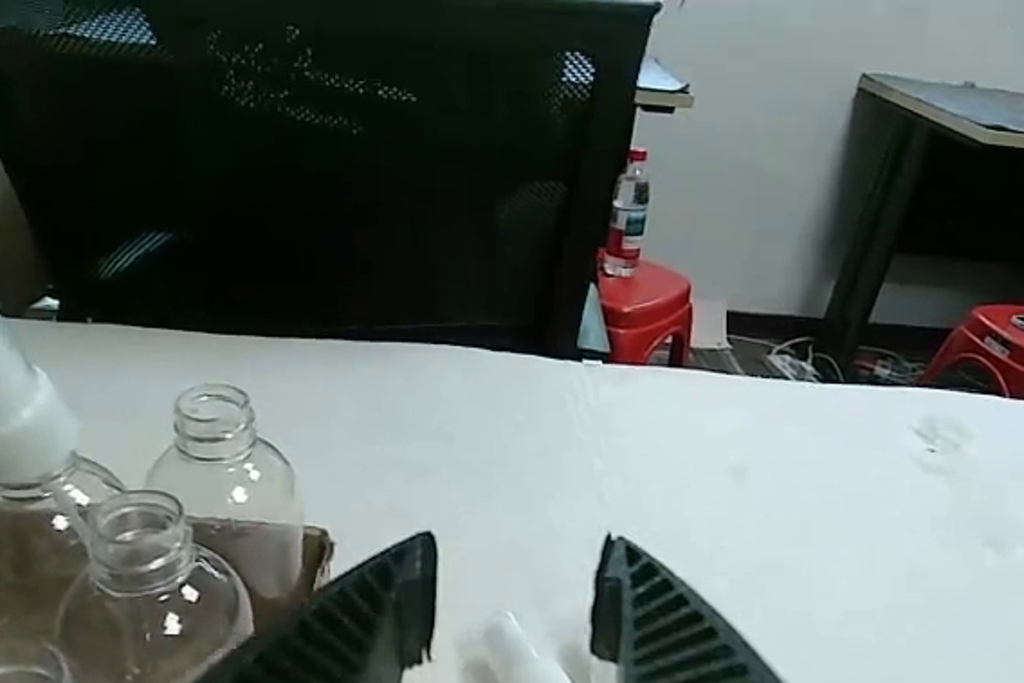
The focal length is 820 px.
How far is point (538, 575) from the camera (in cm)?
31.9
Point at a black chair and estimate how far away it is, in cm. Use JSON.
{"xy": [343, 163], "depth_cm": 53.9}
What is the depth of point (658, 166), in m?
1.592
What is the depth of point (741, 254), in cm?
168.1
